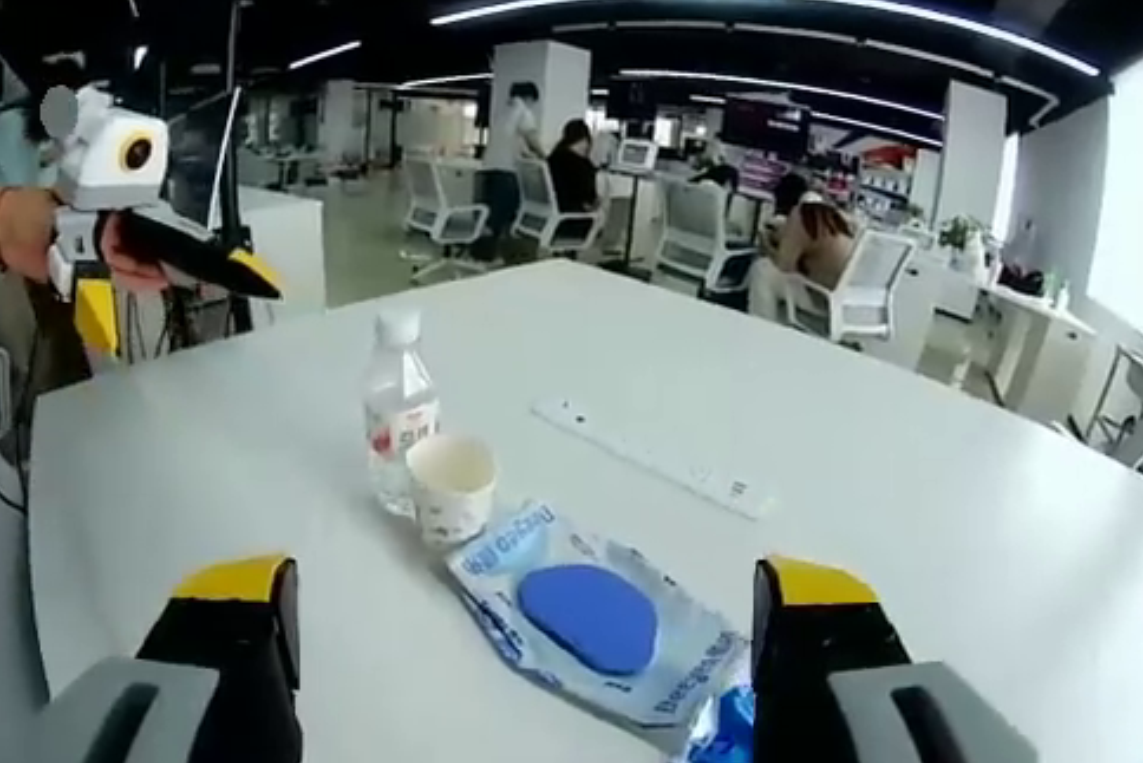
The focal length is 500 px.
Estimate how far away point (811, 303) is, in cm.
208.5
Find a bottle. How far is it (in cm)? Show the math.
Position in the image: (402, 409)
Edge pixels: (364, 412), (438, 412)
Span in pixels = 438 − 364 = 74 px
Real span ≈ 5.8 cm
Depth = focal length × real span ÷ span in pixels = 500 × 5.8 ÷ 74 = 39.2 cm
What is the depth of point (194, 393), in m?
0.553
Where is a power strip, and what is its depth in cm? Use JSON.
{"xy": [716, 485], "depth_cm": 46.6}
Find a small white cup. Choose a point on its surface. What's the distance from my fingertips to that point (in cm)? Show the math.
Where the fingertips would meet: at (557, 542), depth ≈ 12.8 cm
Small white cup: at (454, 473), depth ≈ 35.3 cm
Forward = object depth − fingertip depth = 35.3 − 12.8 = 22.5 cm
Right of the fingertips ≈ -5.6 cm
Down from the fingertips ≈ 4.3 cm
Distance = √(forward² + right² + down²) = √(22.5² + (-5.6)² + 4.3²) = 23.6 cm
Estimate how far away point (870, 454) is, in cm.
50.7
